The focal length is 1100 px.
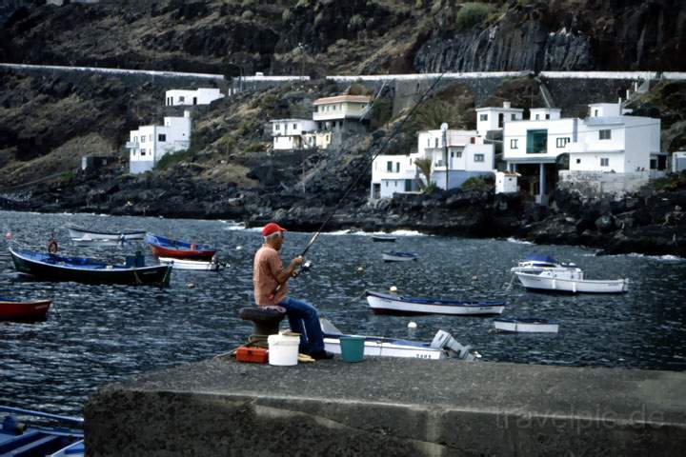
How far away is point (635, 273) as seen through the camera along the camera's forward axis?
61.3 metres

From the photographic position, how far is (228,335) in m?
36.4

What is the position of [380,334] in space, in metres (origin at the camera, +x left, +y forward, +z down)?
(-1.30, 37.91, 3.66)

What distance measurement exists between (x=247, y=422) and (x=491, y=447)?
209 centimetres

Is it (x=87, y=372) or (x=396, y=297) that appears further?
(x=396, y=297)

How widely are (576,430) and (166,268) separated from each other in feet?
151

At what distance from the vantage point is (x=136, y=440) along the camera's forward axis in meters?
9.66

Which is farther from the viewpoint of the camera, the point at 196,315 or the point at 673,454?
the point at 196,315

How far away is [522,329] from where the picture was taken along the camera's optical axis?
127ft

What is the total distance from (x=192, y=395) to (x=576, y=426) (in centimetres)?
325

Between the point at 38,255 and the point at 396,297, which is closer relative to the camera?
the point at 396,297

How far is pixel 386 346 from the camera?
94.7 ft

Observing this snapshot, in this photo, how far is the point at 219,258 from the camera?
230ft

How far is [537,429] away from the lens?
887 centimetres

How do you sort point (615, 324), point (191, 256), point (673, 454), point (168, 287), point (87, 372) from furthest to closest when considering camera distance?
1. point (191, 256)
2. point (168, 287)
3. point (615, 324)
4. point (87, 372)
5. point (673, 454)

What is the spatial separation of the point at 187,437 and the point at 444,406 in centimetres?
225

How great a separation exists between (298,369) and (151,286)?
44.2 metres

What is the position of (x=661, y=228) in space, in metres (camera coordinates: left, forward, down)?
(-22.29, 77.00, 0.03)

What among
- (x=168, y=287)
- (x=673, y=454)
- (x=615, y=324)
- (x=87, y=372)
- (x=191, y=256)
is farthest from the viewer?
(x=191, y=256)

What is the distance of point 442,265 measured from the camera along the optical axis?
66250 mm

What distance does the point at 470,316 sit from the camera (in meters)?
43.3

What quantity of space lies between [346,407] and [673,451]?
2.65 metres

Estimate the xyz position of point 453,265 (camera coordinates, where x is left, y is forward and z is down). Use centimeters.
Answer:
(-660, 6606, 220)
